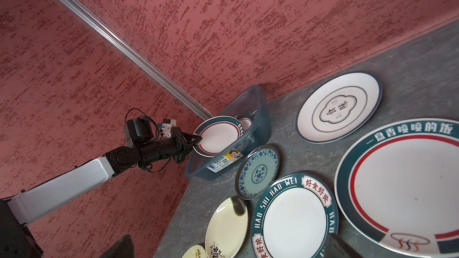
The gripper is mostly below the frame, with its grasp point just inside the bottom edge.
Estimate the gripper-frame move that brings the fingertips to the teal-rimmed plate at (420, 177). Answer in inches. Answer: 10.3 inches right, then 2.9 inches down, then 5.6 inches forward
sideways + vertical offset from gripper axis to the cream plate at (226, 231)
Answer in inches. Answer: 0.2 inches right, then 13.1 inches down
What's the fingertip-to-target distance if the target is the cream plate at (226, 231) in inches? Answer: 16.9 inches
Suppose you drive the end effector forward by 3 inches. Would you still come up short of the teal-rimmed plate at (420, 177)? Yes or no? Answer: Yes
